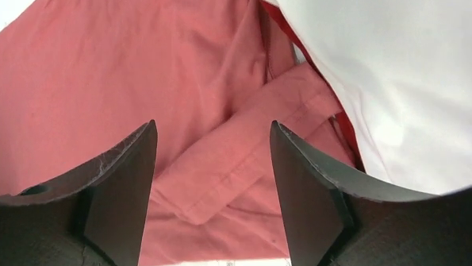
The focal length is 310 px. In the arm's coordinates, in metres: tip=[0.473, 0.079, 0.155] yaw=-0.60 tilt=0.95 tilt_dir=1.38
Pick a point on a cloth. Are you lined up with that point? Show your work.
Cloth: at (377, 12)
Where the gripper would land if it went straight down: (285, 110)
Offset right in the picture: about 0.070 m
Offset up in the picture: about 0.062 m
Picture right, in the arm's axes = (cos(yaw), sin(yaw)) = (cos(-0.60), sin(-0.60)) = (0.825, -0.565)
Picture up, in the arm's axes = (-sin(yaw), cos(yaw)) = (0.565, 0.825)
Move = offset right * picture right + offset up * picture up = 0.070 * (0.825, -0.565) + 0.062 * (0.565, 0.825) = (0.093, 0.012) m
Target = tip + move = (0.473, 0.079) + (0.093, 0.012) = (0.566, 0.091) m
Distance to move = sqrt(0.093^2 + 0.012^2) = 0.094 m
Lined up (within 0.02 m)? 0.094 >= 0.02, so no
